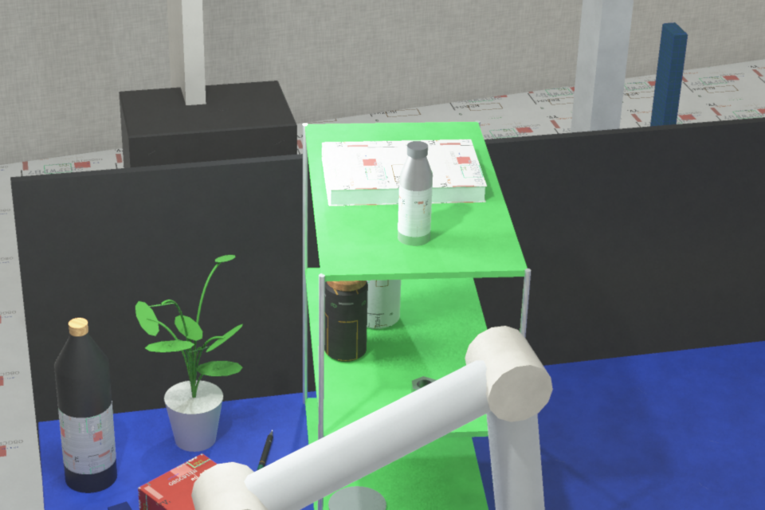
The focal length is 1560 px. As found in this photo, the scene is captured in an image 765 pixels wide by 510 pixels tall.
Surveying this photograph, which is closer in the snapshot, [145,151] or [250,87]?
[145,151]

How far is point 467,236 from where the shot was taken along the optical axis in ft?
7.450

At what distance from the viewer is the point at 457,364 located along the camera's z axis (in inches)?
97.48

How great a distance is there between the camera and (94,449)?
8.483 ft

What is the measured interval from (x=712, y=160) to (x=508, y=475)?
4.196 feet

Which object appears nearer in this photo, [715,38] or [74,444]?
[74,444]

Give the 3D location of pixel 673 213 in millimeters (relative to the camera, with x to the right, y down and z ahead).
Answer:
(609, -86, 3261)

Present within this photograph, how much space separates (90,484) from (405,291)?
62.2cm

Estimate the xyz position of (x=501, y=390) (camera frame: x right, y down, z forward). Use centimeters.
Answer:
(15.6, 17.7, 204.9)

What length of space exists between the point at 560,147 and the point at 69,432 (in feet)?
3.765

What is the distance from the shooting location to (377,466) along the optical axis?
202.9 centimetres

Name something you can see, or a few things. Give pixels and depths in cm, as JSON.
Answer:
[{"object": "jar", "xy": [346, 319], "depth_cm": 242.9}, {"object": "pen", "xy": [265, 451], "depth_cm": 272.1}]

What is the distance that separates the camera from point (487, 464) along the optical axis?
2.722 m

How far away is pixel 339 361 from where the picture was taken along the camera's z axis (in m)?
2.476

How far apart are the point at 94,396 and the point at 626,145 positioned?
4.028 ft

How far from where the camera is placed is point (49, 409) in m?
3.149

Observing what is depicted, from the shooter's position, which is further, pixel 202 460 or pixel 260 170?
pixel 260 170

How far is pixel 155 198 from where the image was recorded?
2.969m
